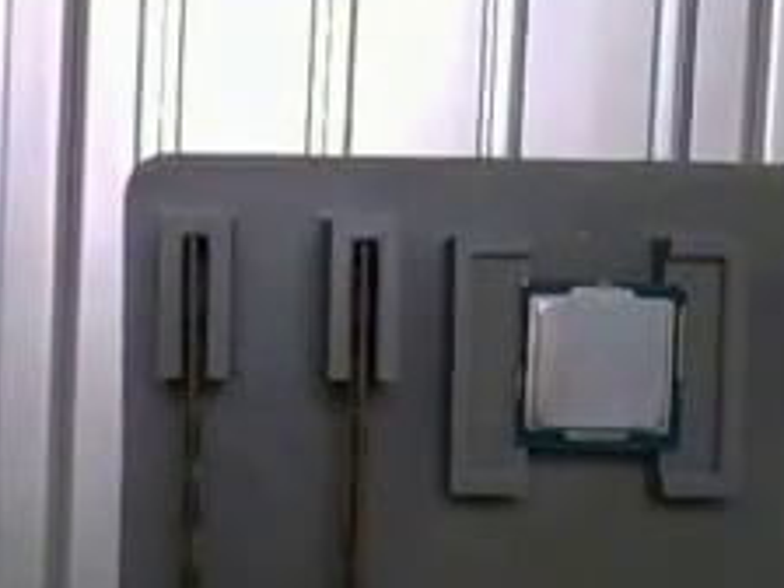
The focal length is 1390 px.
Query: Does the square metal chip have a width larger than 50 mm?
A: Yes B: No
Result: B
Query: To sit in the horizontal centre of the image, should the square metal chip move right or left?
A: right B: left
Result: B
